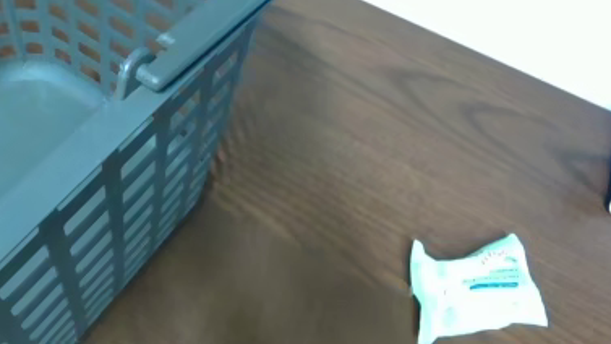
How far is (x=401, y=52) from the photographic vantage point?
642 mm

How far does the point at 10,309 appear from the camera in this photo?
20.5cm

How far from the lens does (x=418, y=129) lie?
581mm

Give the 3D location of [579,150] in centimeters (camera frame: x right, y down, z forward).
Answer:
(29.2, -2.1, 61.5)

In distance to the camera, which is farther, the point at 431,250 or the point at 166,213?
the point at 431,250

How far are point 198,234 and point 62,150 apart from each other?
29.7cm

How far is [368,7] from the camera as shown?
0.676 metres

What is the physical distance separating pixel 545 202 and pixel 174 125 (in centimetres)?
43.1

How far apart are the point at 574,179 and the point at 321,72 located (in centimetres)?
28.7

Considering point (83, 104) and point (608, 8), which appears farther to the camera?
point (608, 8)

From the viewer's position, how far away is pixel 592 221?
0.563 m

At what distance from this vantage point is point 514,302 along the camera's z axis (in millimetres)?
460

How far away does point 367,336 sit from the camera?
0.439 m

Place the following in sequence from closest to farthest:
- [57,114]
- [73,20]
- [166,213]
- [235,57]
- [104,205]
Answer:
[104,205] < [235,57] < [166,213] < [73,20] < [57,114]

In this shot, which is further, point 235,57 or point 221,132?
point 221,132

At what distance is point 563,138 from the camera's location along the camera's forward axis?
0.620 metres

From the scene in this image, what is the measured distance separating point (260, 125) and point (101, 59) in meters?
0.165

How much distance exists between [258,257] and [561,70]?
1.413 ft

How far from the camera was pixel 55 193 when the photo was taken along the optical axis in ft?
0.509

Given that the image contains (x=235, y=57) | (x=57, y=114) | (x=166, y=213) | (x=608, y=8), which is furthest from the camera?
(x=608, y=8)

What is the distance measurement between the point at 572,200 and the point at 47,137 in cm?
51.8

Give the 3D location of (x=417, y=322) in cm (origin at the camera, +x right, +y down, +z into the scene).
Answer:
(9.4, 12.9, 45.6)

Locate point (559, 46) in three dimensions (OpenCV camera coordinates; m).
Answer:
(0.278, -0.137, 0.638)
